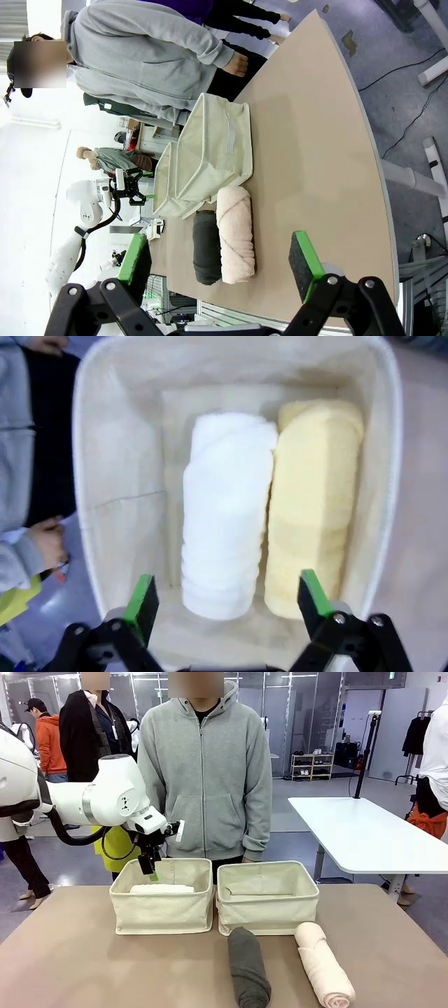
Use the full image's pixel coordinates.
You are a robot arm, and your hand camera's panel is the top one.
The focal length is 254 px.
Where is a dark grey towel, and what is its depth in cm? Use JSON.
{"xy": [205, 248], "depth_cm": 64.9}
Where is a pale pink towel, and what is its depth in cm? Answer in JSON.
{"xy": [237, 234], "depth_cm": 52.6}
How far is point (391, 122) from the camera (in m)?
1.094
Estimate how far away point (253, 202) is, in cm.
58.7
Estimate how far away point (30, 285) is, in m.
3.221
